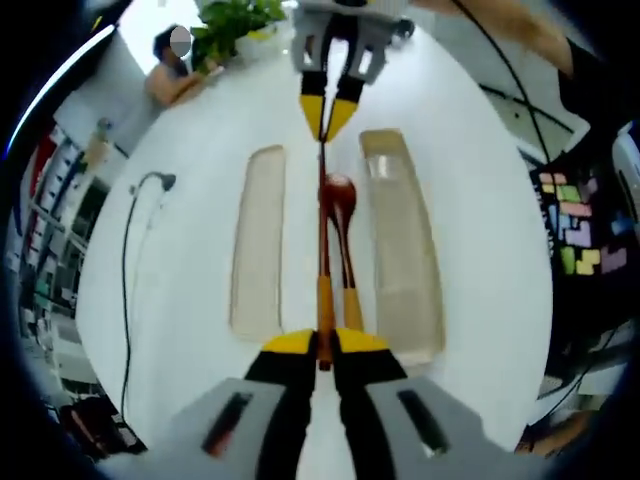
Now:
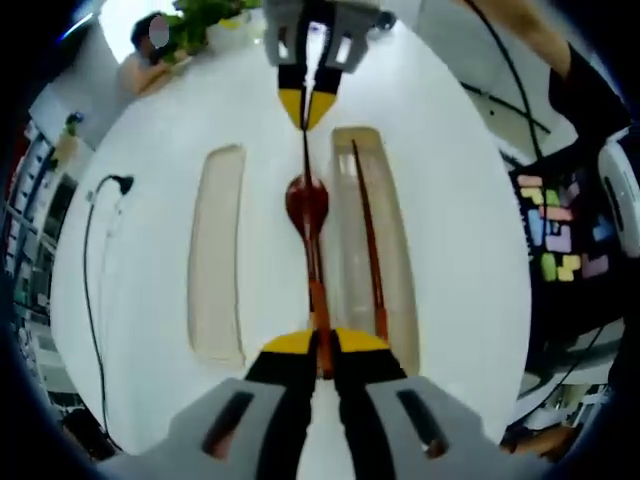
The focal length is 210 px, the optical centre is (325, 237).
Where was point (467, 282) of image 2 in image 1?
[486, 273]
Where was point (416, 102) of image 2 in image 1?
[440, 106]
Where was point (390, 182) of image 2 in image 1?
[417, 181]
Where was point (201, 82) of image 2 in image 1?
[235, 89]
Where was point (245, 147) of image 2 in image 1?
[286, 147]
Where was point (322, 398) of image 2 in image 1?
hidden
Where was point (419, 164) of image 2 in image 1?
[443, 165]
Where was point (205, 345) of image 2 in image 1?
[245, 325]
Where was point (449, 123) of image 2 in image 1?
[471, 125]
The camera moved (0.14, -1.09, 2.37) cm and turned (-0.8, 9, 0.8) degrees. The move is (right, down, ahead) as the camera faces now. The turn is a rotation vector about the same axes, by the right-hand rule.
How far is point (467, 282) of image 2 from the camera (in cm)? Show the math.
Match in image 1: (486, 273)
Lens distortion: too large to triangulate
Depth by eye ≈ 15.5 cm
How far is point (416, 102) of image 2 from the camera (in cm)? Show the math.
Match in image 1: (440, 106)
Lens distortion: too large to triangulate
Depth by eye ≈ 24.5 cm
